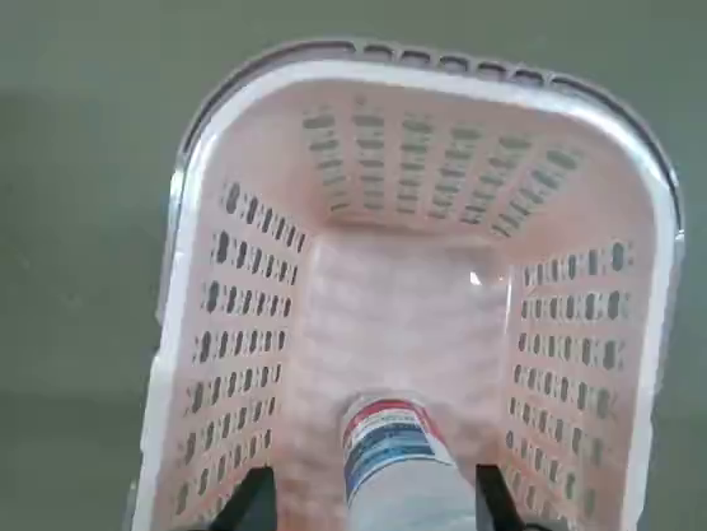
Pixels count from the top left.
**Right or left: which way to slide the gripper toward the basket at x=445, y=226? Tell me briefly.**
The basket? right.

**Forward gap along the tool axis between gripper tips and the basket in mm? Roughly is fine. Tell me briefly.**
The basket: 197 mm.

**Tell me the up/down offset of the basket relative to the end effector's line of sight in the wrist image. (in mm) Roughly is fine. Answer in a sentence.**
Nudge it 89 mm up.

